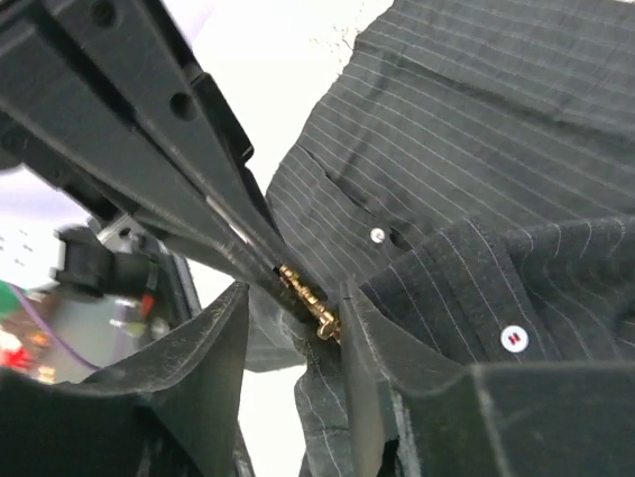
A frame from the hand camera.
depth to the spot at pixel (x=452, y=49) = 13.4in
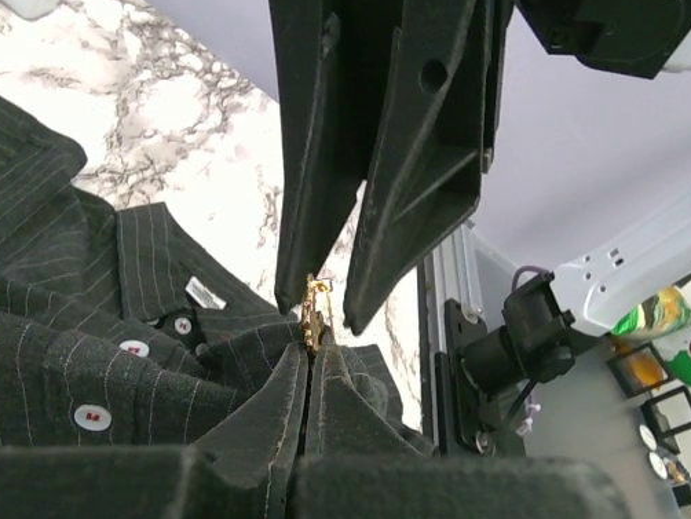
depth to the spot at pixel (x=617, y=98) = 26.6in
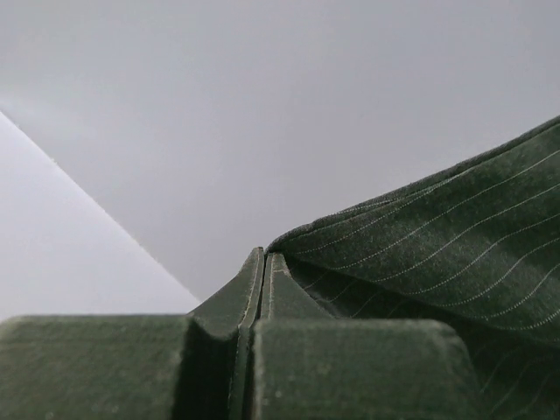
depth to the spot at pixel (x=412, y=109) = 20.1in
